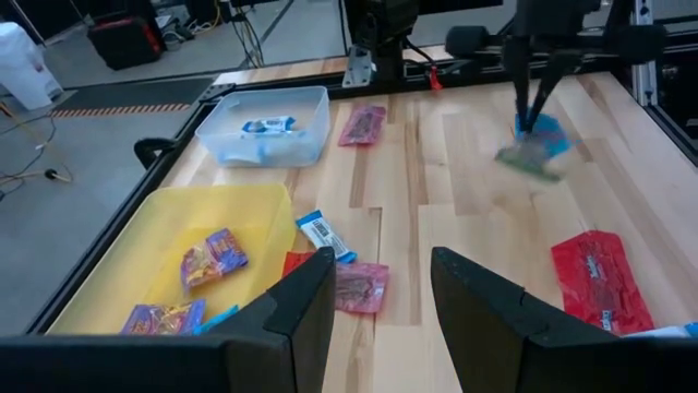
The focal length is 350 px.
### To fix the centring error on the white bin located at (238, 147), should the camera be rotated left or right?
Left.

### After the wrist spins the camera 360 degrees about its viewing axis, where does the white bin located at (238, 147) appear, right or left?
Left.

